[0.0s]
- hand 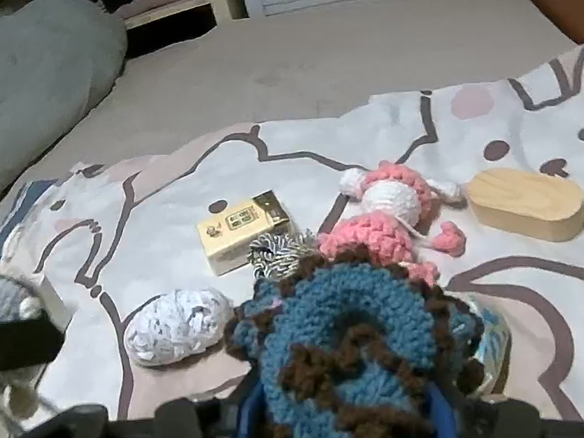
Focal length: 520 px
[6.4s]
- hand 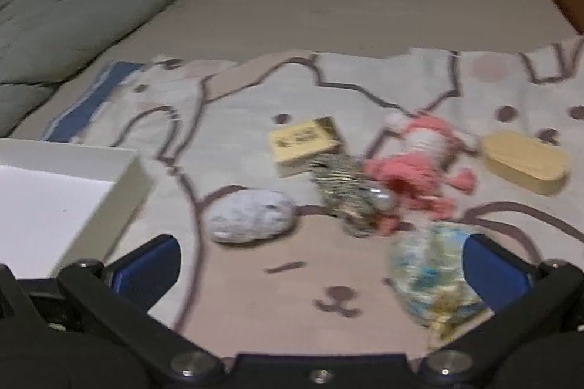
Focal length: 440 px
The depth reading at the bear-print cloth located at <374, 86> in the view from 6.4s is 55.5 centimetres.
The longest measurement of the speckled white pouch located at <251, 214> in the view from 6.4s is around 8.2 centimetres.
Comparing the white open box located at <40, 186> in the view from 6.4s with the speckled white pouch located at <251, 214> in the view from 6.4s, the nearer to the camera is the speckled white pouch.
